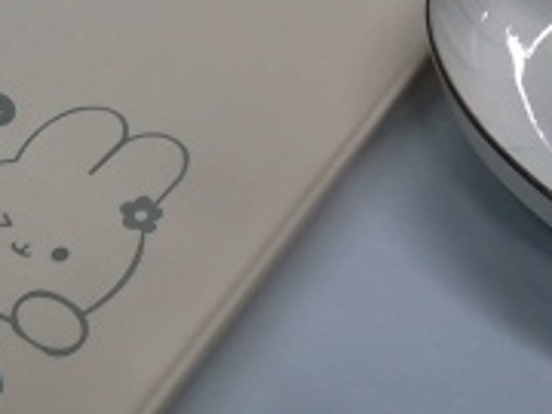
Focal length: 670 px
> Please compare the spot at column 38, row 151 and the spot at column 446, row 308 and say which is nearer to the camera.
The spot at column 446, row 308
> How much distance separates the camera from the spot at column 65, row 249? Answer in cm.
17.3 centimetres
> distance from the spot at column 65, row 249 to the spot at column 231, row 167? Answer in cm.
5.1 centimetres
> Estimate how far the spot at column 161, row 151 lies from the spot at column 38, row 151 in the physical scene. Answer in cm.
3.6 centimetres
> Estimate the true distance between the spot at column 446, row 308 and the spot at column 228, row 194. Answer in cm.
6.5 centimetres
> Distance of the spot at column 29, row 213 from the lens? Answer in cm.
18.0 centimetres
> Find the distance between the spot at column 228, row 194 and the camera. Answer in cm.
18.5 centimetres
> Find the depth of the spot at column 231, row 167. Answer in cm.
19.2 centimetres
